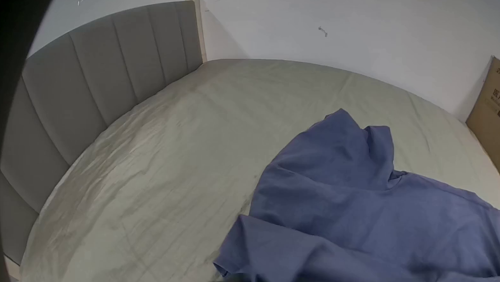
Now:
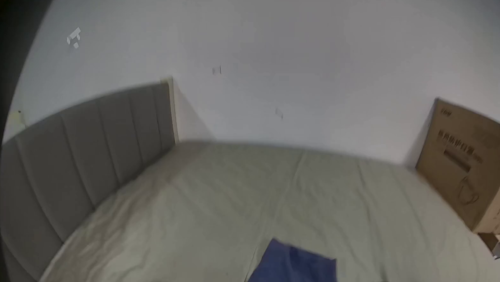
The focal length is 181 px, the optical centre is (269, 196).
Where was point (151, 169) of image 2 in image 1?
[174, 84]
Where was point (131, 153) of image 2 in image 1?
[151, 68]
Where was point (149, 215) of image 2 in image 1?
[165, 120]
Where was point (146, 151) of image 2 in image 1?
[169, 68]
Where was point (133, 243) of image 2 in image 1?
[141, 149]
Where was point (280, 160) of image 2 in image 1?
[324, 76]
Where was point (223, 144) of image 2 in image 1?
[258, 61]
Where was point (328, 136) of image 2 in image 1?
[377, 63]
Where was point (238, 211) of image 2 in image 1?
[275, 112]
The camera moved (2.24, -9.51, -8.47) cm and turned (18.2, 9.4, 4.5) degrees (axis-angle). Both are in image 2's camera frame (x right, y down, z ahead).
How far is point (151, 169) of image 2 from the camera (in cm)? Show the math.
Same point in image 1: (174, 84)
Lens distortion: too large to triangulate
Estimated depth ≈ 63.7 cm
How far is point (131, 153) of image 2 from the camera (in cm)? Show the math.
Same point in image 1: (151, 68)
Lens distortion: too large to triangulate
Estimated depth ≈ 57.5 cm
